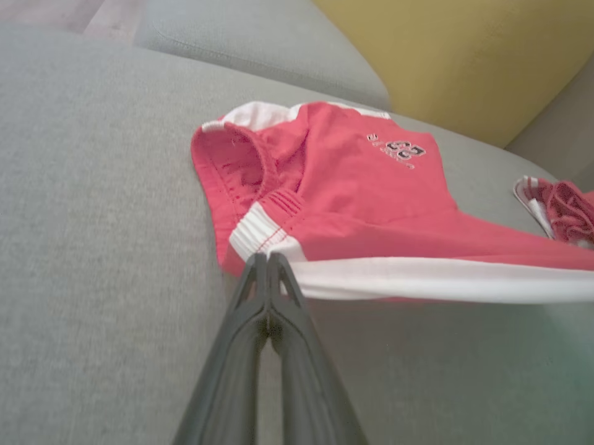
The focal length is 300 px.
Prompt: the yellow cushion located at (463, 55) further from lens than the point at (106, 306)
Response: yes

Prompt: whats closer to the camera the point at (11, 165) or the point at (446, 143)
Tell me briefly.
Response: the point at (11, 165)

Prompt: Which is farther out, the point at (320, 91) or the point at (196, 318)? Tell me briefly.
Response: The point at (320, 91) is farther.

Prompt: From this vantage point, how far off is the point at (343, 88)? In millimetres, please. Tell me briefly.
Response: It's roughly 653 millimetres from the lens.

